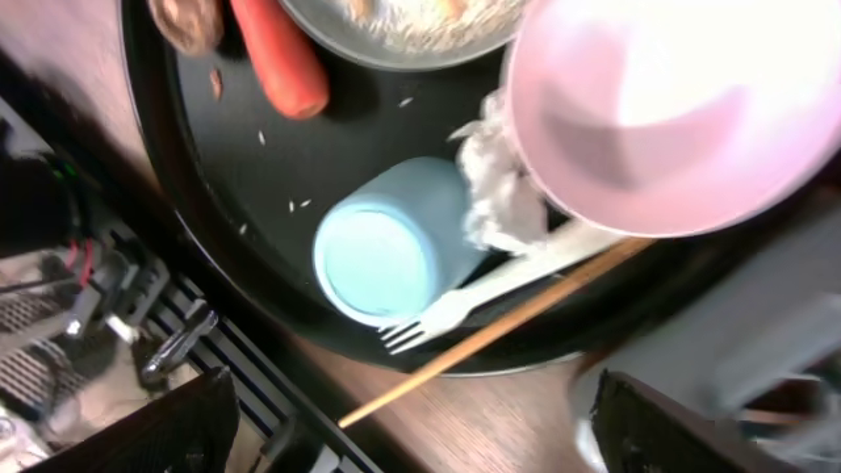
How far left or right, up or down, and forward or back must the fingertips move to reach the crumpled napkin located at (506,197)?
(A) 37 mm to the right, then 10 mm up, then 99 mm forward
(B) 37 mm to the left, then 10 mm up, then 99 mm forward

(A)

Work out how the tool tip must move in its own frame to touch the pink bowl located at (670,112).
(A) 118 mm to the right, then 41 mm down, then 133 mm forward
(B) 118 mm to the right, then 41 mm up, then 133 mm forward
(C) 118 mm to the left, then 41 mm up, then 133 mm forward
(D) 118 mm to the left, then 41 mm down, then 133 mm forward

(B)

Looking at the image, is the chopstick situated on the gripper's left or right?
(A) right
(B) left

(A)

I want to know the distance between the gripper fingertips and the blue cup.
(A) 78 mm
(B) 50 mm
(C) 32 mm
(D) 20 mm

(A)

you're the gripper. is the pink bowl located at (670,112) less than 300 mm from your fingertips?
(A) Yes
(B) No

(A)

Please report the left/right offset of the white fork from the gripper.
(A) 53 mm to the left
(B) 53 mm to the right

(B)

